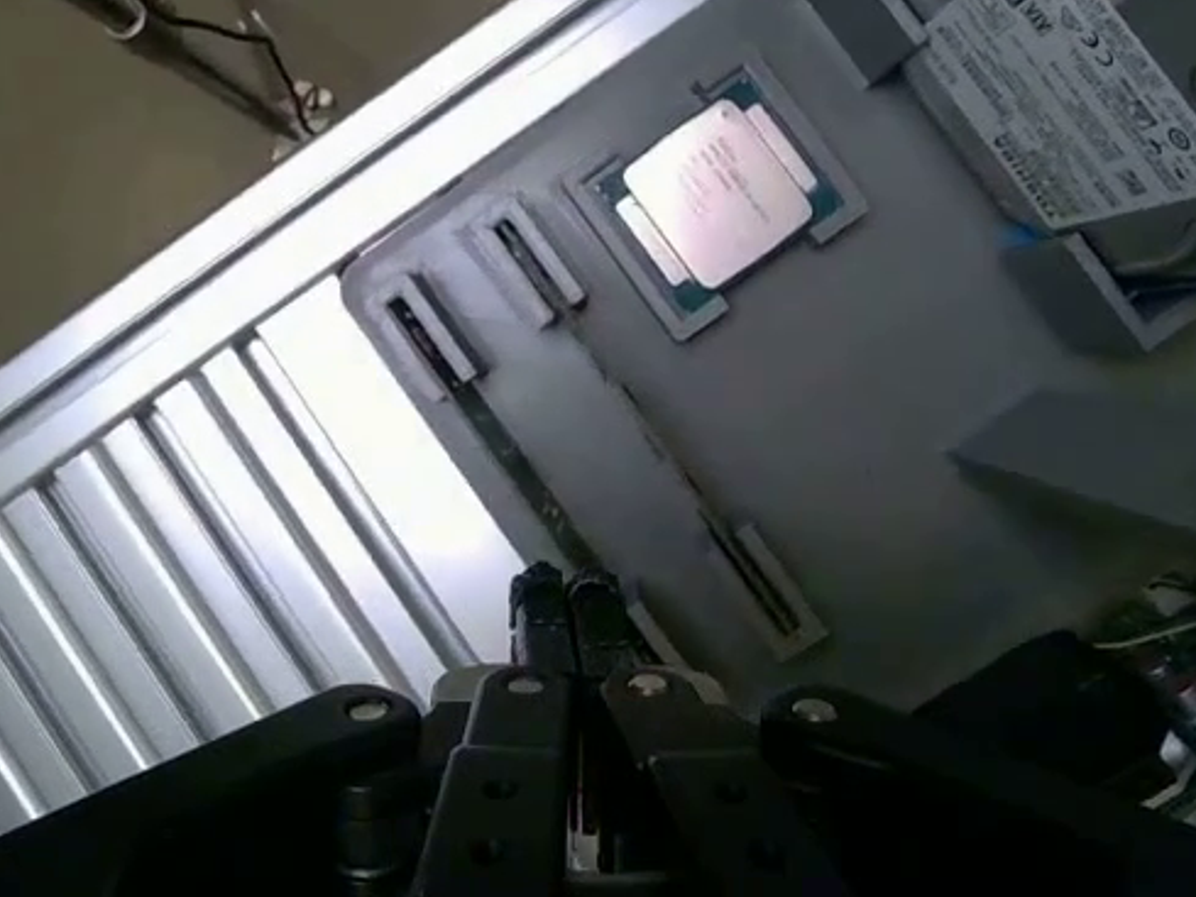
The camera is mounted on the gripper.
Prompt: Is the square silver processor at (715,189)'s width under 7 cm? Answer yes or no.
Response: yes

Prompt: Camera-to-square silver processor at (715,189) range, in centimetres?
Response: 26.4 cm

